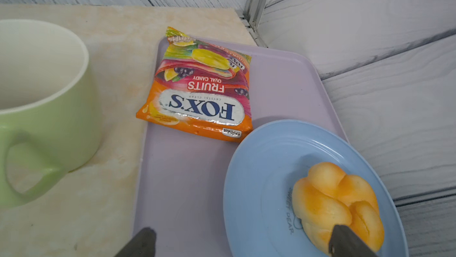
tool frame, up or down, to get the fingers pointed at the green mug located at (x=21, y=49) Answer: Up.
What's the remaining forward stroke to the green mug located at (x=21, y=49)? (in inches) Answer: 4.0 in.
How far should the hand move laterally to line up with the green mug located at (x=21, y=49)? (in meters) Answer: 0.170 m to the left.
